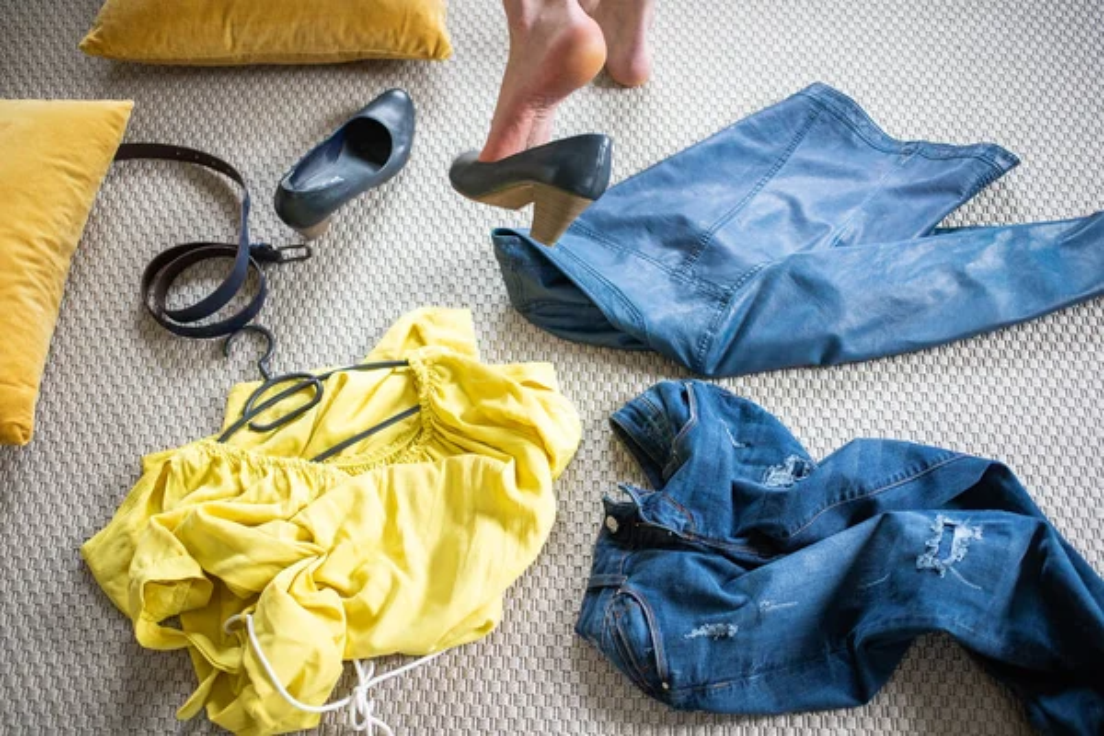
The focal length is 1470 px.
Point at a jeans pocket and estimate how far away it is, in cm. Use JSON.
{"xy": [635, 643], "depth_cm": 186.5}
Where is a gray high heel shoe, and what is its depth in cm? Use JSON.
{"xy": [540, 181], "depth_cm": 192.0}
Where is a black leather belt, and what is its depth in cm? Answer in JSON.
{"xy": [205, 253], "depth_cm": 222.5}
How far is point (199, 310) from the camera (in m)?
2.154
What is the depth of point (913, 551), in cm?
185.3
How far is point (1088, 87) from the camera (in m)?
2.314
